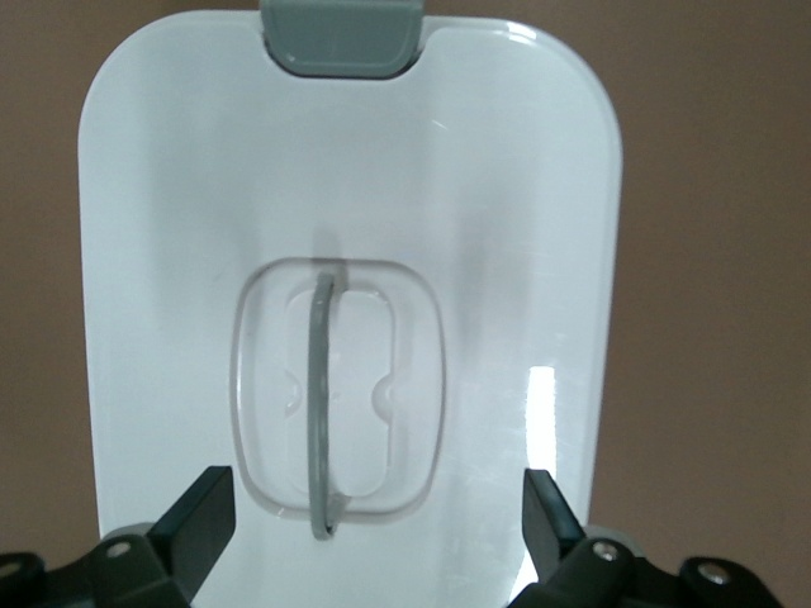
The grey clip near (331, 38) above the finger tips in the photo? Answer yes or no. Yes.
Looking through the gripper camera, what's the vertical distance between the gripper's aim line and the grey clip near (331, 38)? 6.5 inches up.
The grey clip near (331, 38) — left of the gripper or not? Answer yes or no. Yes.
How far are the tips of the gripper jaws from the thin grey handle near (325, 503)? 2.4 inches.
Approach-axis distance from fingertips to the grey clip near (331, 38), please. 1.7 inches.
